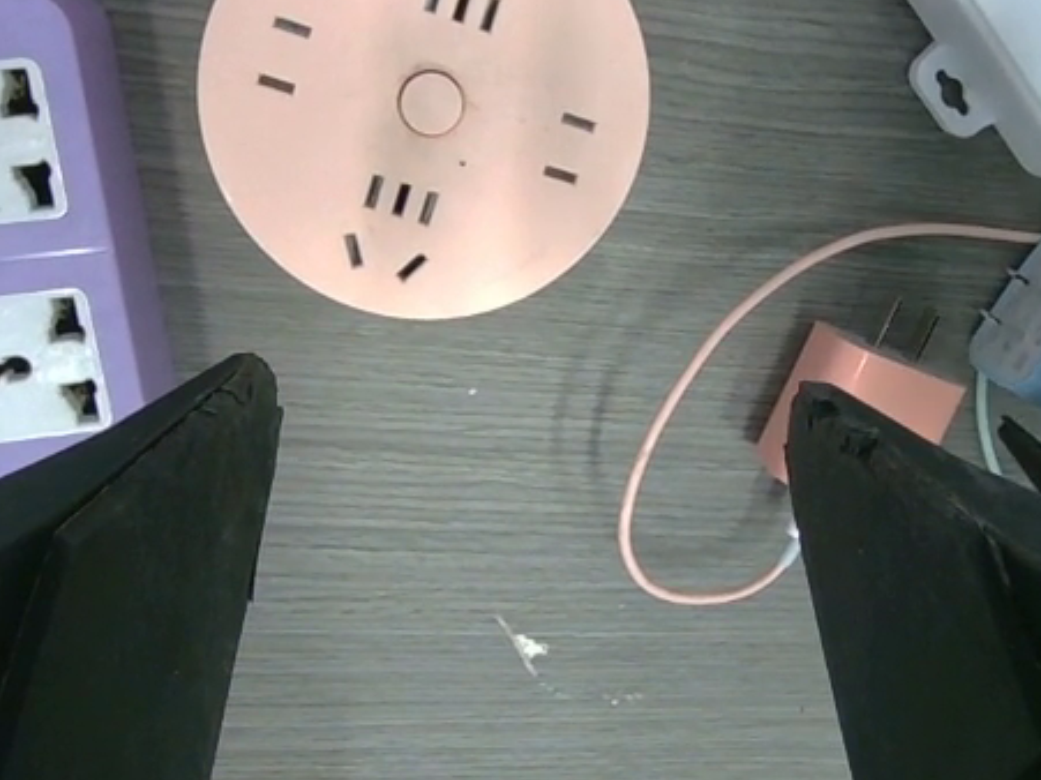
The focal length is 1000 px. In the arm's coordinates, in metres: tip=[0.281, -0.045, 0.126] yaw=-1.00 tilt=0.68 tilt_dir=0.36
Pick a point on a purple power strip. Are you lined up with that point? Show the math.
Purple power strip: pixel (61, 243)
Going straight down, the gripper lands at: (476, 275)
Gap right in the picture ≈ -0.090 m
Gap up in the picture ≈ 0.010 m
Picture right, in the arm's axes = (cos(yaw), sin(yaw)) = (cos(-1.00), sin(-1.00)) = (0.540, -0.841)
Picture up, in the arm's axes = (-sin(yaw), cos(yaw)) = (0.841, 0.540)
Move = gap right × picture right + gap up × picture up = -0.090 × (0.540, -0.841) + 0.010 × (0.841, 0.540) = (-0.040, 0.081) m
Target = tip + move = (0.281, -0.045) + (-0.040, 0.081) = (0.241, 0.036) m
Length of the move = √((-0.040)² + 0.081²) = 0.090 m
Lined up (within 0.02 m)? 0.090 ≥ 0.02, so no
